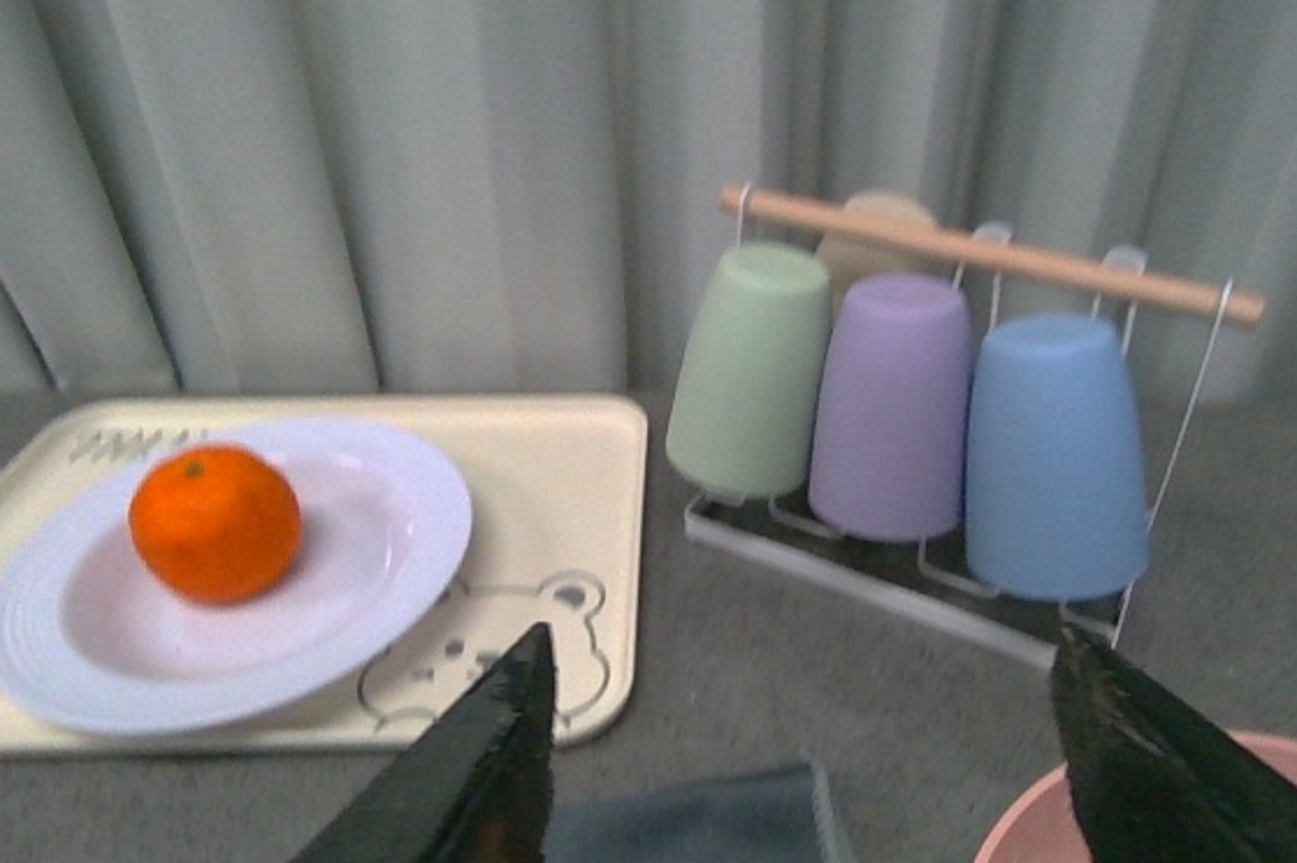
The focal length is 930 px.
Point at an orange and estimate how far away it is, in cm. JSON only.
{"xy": [214, 511], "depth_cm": 43.9}
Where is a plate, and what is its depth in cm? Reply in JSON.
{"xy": [91, 643], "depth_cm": 43.5}
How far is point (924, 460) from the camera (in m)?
0.417
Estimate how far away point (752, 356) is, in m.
0.438
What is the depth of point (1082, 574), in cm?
39.3
